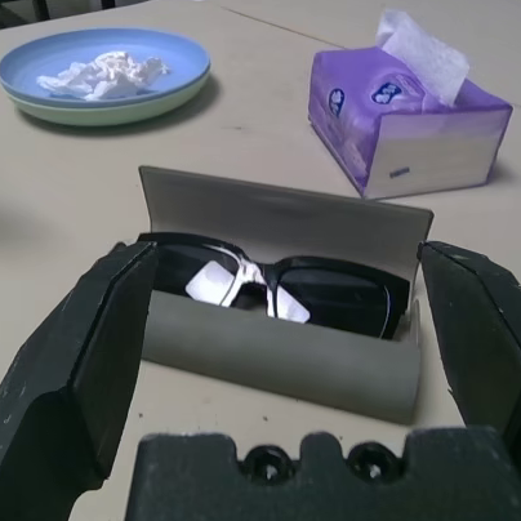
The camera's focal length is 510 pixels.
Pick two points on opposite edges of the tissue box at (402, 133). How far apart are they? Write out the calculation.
Physical span ≈ 14.4 cm
Edges: (309, 100), (491, 165)
Apparent span = √((491 - 309)² + (165 - 100)²) = 193 px
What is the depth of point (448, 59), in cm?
31.6
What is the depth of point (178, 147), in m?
0.40
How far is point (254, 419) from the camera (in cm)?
20.9
